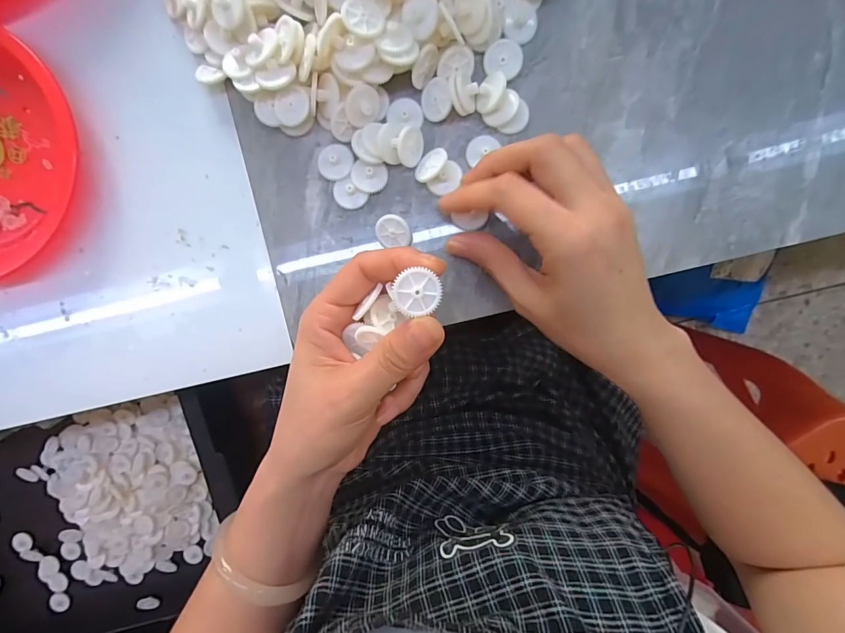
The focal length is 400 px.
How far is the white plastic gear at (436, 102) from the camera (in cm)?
23.1
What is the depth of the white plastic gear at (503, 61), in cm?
23.2
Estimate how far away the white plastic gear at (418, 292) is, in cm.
17.4
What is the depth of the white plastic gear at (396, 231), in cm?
24.0
